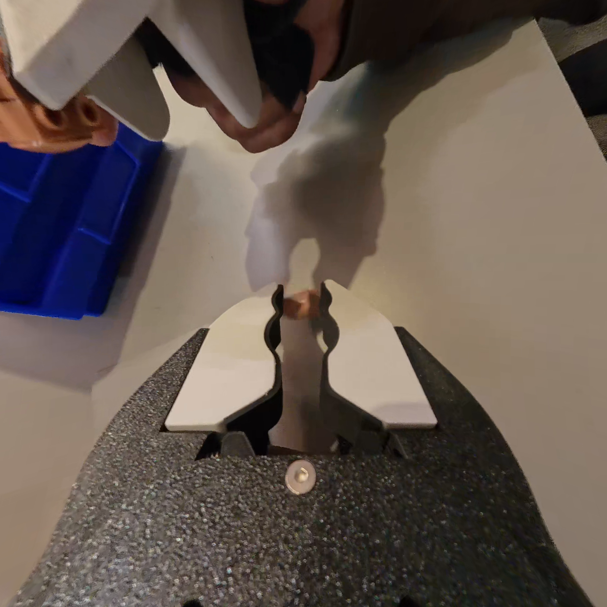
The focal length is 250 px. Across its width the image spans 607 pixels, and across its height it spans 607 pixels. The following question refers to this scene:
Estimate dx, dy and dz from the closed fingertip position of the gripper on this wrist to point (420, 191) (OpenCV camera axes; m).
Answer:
(0.079, -0.065, 0.025)

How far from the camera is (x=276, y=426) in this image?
152 millimetres

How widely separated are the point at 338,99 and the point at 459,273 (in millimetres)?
177

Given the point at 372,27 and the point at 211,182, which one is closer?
the point at 372,27

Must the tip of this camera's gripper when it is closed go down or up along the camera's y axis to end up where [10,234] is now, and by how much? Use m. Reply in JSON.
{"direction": "up", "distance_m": 0.030}

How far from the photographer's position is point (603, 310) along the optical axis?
4.93 inches

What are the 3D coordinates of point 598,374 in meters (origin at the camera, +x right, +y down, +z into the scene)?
(0.138, 0.033, 0.119)

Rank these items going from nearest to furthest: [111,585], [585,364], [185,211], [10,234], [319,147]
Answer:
[111,585] → [585,364] → [10,234] → [319,147] → [185,211]

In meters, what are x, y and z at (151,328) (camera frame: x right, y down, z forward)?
(-0.118, 0.020, 0.198)

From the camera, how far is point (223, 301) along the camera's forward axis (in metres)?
0.19

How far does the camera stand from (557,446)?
4.56 inches

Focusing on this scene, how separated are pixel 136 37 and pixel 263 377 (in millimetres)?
132

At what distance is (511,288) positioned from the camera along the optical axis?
0.14 m

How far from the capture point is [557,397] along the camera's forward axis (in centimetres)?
12.1

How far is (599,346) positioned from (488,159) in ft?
0.40

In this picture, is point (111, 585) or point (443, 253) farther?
point (443, 253)

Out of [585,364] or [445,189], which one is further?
[445,189]

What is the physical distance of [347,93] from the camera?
21.2 cm

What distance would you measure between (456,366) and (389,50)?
21.5cm

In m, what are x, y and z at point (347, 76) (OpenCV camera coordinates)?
(0.038, -0.196, 0.220)

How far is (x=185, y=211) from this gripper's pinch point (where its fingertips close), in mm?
149

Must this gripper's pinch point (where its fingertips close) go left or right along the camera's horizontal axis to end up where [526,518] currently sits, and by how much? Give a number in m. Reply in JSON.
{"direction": "right", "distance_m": 0.042}

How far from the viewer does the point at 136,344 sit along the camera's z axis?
0.20 metres

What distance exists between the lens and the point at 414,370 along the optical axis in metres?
0.08

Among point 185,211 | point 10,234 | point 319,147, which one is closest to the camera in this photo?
point 10,234

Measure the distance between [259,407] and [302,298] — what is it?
0.199ft

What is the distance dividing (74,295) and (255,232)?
0.442 ft
